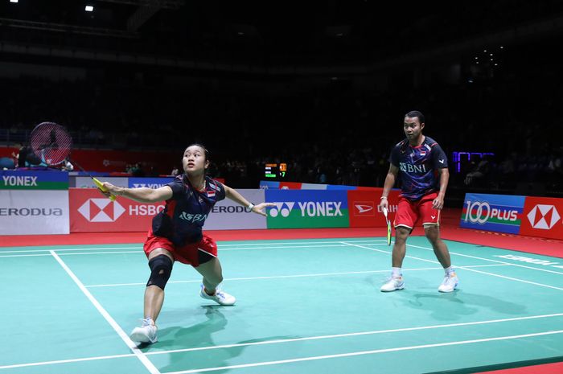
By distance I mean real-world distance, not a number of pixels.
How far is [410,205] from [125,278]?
3890 millimetres

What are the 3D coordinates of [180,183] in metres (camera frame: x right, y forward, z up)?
(-0.87, 5.19, 0.03)

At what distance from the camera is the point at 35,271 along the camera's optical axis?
8.59 m

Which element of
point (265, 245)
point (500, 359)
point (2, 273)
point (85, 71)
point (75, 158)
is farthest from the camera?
point (85, 71)

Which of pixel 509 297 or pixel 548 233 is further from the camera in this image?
pixel 548 233

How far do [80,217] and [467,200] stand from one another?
9.81 m

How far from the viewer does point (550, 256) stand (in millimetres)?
10812

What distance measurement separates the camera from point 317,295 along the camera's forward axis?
23.5 ft

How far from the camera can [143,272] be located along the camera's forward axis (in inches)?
343

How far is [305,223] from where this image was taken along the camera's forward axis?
15.3 metres

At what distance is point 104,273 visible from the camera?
27.9 ft

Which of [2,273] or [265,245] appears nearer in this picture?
[2,273]

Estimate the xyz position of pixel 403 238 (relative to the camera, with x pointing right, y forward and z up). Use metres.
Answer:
(1.48, 7.33, -0.62)

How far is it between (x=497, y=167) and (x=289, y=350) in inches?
752

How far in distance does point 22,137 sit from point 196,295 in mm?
29301

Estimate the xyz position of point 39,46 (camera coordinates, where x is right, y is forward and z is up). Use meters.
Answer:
(-14.16, 35.34, 8.22)

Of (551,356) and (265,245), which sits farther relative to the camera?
(265,245)

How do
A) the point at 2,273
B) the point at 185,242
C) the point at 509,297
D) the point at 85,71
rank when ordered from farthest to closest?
the point at 85,71, the point at 2,273, the point at 509,297, the point at 185,242

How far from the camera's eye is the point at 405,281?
8125 millimetres

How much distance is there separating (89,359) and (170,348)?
2.05 feet

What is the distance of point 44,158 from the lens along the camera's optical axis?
45.3 feet

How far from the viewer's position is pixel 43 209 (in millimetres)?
13039

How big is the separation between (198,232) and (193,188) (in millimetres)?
433
